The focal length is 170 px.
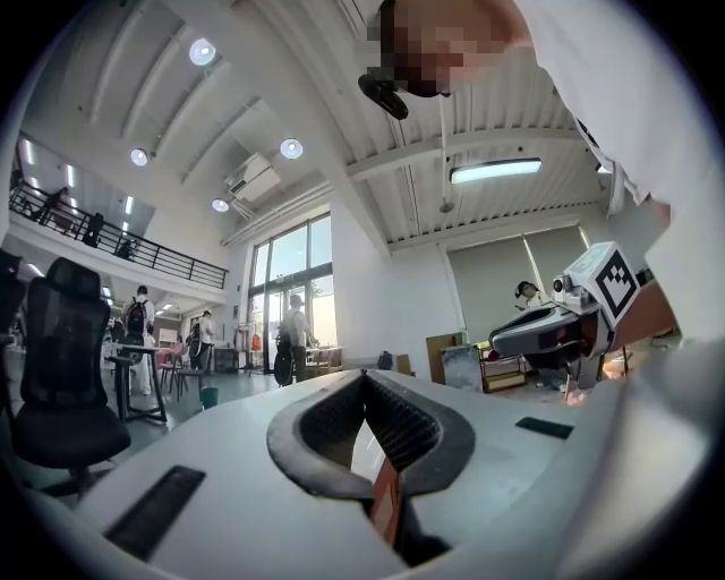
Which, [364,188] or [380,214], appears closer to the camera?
[364,188]

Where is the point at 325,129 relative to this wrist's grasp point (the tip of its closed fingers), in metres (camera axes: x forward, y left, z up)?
(1.123, 0.345, 1.520)

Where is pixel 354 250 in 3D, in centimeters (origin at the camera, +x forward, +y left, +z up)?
(393.7, 19.2, 86.8)

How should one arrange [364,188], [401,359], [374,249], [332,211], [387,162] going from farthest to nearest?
[332,211] → [374,249] → [401,359] → [364,188] → [387,162]

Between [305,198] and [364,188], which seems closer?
[364,188]

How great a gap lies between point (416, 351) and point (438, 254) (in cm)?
200.7

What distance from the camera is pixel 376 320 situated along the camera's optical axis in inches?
134.77

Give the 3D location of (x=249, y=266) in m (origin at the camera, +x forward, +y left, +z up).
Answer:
(5.430, 3.982, 0.755)

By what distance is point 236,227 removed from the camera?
19.285ft

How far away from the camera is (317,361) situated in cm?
280.8

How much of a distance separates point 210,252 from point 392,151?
22.366ft

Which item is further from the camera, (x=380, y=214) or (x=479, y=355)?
(x=380, y=214)

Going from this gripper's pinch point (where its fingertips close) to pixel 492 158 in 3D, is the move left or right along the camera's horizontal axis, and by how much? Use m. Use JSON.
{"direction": "right", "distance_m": 1.711}

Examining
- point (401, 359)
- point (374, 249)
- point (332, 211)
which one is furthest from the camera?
point (332, 211)

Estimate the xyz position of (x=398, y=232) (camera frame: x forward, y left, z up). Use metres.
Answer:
(3.310, -0.720, 1.111)

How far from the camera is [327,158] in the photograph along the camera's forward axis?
1371mm

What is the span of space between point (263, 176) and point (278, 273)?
9.615 feet

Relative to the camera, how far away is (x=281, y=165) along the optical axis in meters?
4.395

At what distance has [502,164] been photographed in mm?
1330

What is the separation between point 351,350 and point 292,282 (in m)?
2.589

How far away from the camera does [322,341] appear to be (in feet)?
12.923

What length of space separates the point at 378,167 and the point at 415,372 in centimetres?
330.2

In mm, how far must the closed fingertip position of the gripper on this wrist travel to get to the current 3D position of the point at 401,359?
3333

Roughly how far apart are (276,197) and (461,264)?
6.043m

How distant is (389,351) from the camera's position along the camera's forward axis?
10.531 feet

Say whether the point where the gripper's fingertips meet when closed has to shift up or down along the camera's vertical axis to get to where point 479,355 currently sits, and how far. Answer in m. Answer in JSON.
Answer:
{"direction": "down", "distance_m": 0.954}

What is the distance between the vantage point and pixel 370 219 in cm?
236.5
